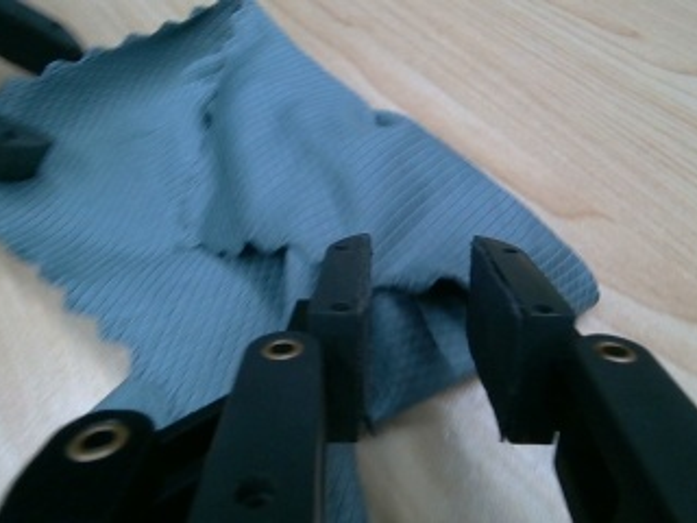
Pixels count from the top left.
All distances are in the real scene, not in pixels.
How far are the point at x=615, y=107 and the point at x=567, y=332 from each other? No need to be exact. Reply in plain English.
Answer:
About 15 cm, straight-line.
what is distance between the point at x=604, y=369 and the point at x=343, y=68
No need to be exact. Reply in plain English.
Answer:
17 cm or so.
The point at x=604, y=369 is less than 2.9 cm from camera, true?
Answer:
Nope
